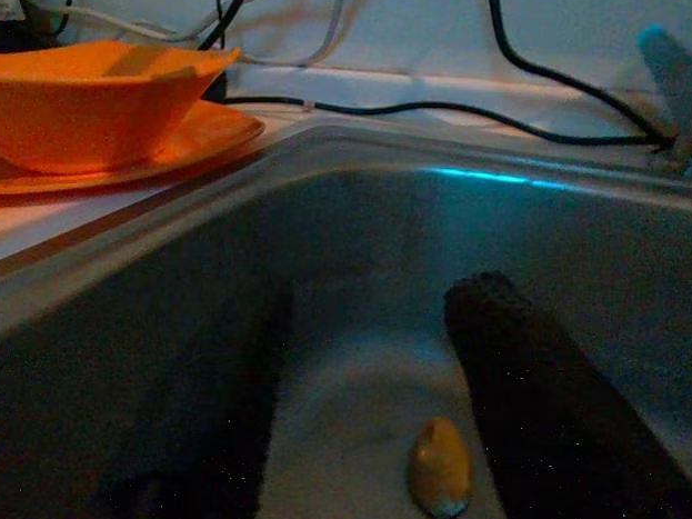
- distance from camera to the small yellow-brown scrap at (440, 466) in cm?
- about 28.9 cm
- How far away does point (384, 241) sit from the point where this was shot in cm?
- about 31.1 cm
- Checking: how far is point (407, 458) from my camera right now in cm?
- about 30.1 cm
